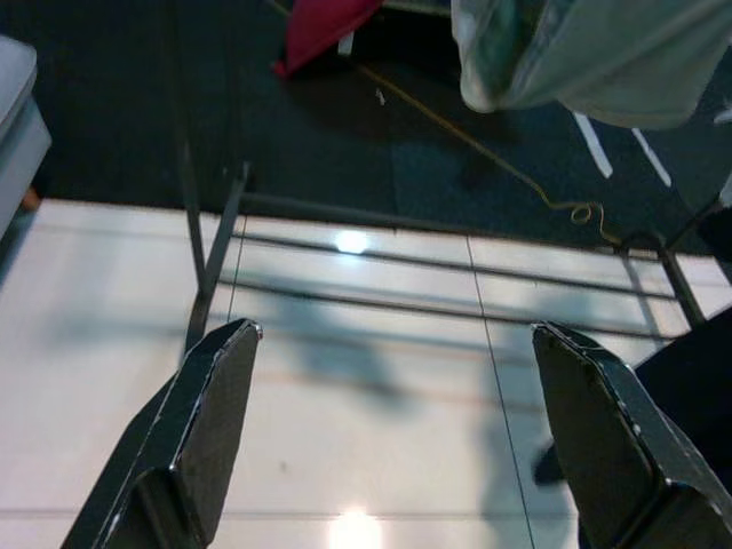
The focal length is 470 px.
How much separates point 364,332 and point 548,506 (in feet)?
1.358

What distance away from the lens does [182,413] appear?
7.4 cm

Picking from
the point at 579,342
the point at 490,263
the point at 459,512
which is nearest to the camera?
the point at 579,342

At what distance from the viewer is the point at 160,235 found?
2.900 feet

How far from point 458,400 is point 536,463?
0.162 meters

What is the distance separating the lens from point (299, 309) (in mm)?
852

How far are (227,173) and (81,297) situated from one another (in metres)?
0.384

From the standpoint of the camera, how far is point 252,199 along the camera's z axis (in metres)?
0.891

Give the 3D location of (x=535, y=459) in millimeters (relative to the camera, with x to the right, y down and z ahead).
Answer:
(281, 318, 769)

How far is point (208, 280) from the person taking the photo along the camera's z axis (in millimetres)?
762

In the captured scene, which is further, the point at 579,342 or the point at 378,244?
the point at 378,244

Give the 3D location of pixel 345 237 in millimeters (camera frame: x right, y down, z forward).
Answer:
(-48, -69, 968)

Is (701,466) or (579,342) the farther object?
(579,342)

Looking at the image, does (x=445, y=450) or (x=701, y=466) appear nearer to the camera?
(x=701, y=466)

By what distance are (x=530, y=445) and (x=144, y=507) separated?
831mm

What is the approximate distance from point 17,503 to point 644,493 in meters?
0.793

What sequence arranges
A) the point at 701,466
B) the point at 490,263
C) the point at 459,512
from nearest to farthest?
1. the point at 701,466
2. the point at 459,512
3. the point at 490,263

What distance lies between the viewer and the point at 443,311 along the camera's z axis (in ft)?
2.930

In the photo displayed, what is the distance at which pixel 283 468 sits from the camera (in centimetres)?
70.0

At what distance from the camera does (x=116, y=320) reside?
782 mm

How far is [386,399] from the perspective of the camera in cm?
79.0

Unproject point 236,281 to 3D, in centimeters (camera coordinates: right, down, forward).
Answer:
(-24.6, 2.2, 85.7)

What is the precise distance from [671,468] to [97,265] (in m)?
0.931
